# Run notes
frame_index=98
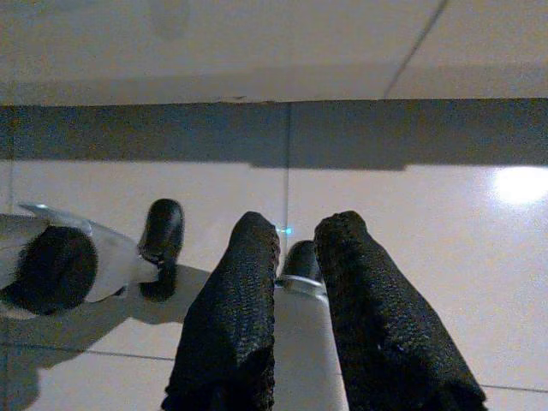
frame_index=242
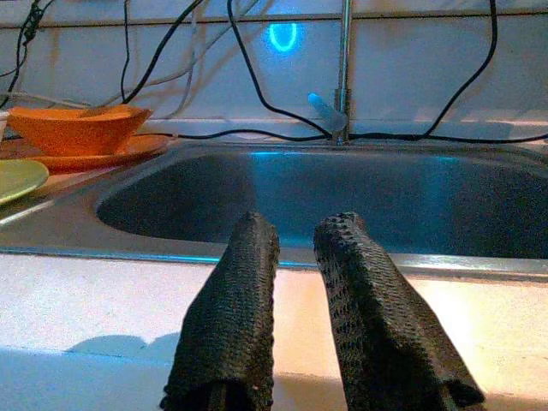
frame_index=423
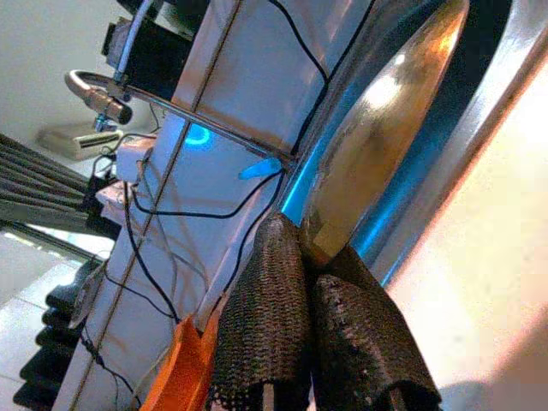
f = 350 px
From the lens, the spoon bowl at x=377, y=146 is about 6.9 centimetres away.
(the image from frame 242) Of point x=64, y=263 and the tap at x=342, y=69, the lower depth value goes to point x=64, y=263.
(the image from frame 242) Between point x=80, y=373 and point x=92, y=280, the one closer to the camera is point x=80, y=373.
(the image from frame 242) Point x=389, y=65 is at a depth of 54.7 centimetres.
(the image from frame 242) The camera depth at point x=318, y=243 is 10.1 centimetres.
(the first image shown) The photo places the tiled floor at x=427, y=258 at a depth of 60.5 centimetres.
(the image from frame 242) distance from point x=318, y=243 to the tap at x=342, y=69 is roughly 47.7 centimetres
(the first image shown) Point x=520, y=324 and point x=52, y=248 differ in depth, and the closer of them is point x=52, y=248.
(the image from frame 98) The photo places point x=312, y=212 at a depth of 62.3 centimetres.
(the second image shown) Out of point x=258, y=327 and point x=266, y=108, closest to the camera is point x=258, y=327.
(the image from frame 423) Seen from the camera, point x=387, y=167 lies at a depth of 6.8 centimetres.
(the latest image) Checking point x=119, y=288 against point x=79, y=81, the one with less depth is point x=79, y=81.
